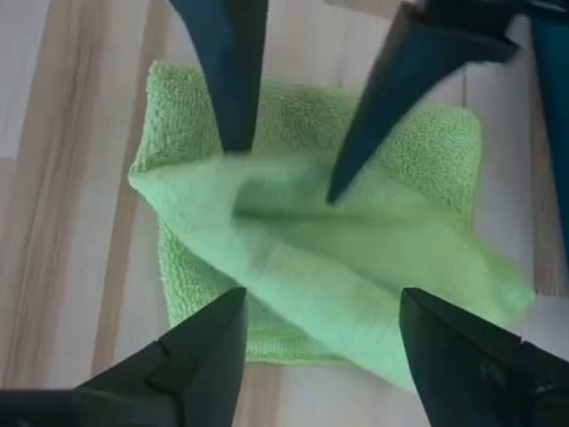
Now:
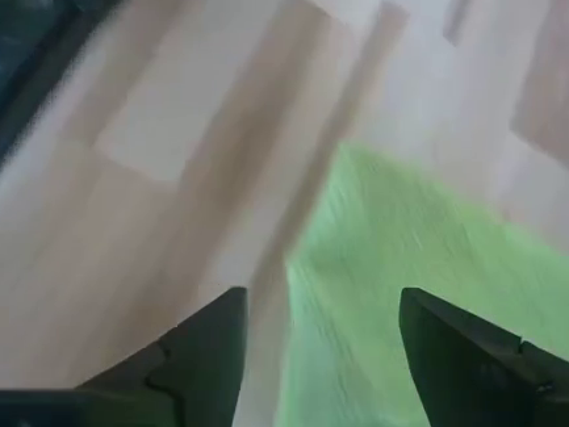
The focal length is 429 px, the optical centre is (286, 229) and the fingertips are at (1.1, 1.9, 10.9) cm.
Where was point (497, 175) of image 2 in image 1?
[321, 47]
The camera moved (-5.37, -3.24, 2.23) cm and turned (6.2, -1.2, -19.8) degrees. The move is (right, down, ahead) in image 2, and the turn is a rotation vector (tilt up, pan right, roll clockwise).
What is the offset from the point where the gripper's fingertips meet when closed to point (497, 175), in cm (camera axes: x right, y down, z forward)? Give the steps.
Same point in image 1: (321, 47)
Lens distortion: small
Without the rotation = (321, 47) rotated by (-6.2, 1.2, 19.8) degrees = (378, 121)
Disparity in x = 378 − 497 = -119 px
Pixels from centre = 378 − 286 = 92 px
Depth = (focal length × move right − pixels from centre × move ahead) / disparity = (429 × (-5.37) − 92 × 2.23) / (-119) = (-2303.73 − 205.16) / (-119) = -2508.89 / (-119) = 21.1 cm
Right of the camera = (x − centre x) × depth / focal length = (497 − 286) × 21.1 / 429 = 10.4 cm
Down from the camera = (y − centre y) × depth / focal length = (175 − 229) × 21.1 / 429 = -2.7 cm
Offset = (right, down, depth) − fingertips = (10.4, -2.7, 21.1) − (1.1, 1.9, 10.9) = (9.3, -4.6, 10.2) cm
Is that point where the fingertips would close? no
